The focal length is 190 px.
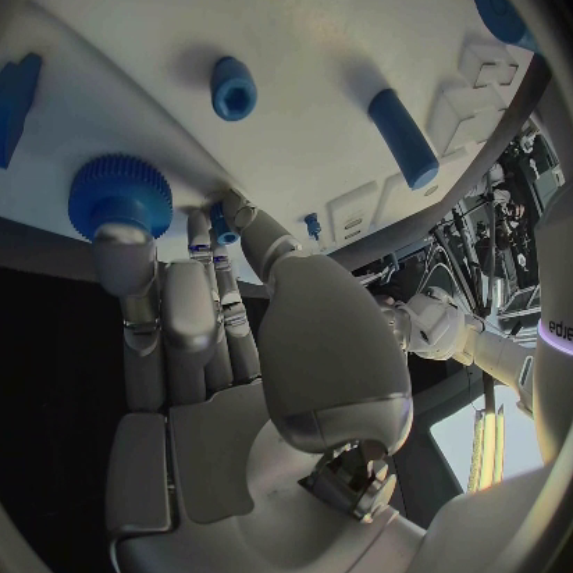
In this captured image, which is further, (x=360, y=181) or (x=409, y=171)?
(x=360, y=181)

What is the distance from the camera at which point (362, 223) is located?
0.226 m

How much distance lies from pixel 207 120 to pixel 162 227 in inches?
2.52

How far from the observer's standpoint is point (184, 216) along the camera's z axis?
11.6 centimetres

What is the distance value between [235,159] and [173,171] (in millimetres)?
36

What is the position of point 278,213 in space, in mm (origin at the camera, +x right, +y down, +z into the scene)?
(-6, -50, 155)

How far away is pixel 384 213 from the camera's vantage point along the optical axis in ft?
0.731

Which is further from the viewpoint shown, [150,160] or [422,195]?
[422,195]

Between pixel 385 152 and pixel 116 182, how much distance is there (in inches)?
6.88

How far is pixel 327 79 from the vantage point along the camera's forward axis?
0.055 meters

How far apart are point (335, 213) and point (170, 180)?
14.9cm

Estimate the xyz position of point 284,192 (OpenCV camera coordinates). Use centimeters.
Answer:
(-0.1, -5.4, 12.8)

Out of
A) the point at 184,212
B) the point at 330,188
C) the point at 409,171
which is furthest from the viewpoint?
the point at 330,188

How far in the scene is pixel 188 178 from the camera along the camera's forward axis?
3.53 inches

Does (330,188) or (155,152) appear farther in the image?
(330,188)

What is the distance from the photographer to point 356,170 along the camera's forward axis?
13.5 cm

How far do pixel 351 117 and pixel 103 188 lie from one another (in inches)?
4.82

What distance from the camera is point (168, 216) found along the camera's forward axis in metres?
0.090

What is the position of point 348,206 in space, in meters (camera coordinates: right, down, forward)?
(0.062, -0.062, 0.173)

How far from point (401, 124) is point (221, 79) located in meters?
0.072

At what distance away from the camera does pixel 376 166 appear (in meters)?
0.136

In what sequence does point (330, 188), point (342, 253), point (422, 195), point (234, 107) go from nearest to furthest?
point (234, 107) → point (330, 188) → point (422, 195) → point (342, 253)

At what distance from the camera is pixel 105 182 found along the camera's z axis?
0.053 metres
